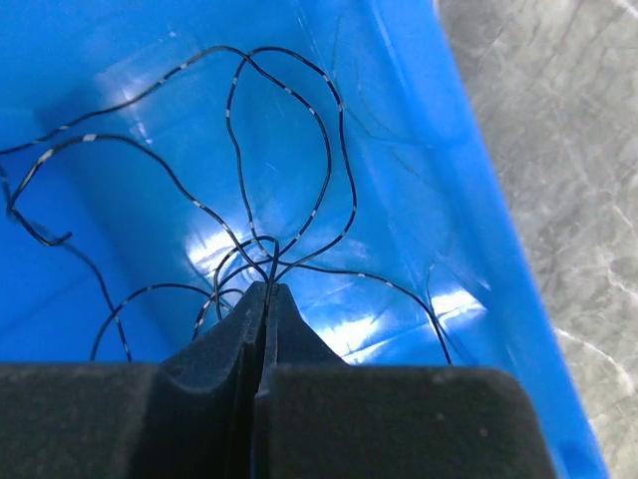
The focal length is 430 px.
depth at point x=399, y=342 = 21.8 cm
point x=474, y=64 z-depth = 19.1 cm
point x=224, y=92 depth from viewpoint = 18.4 cm
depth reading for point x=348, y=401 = 3.2 cm
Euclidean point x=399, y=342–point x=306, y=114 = 11.8 cm
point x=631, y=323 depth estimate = 22.4 cm
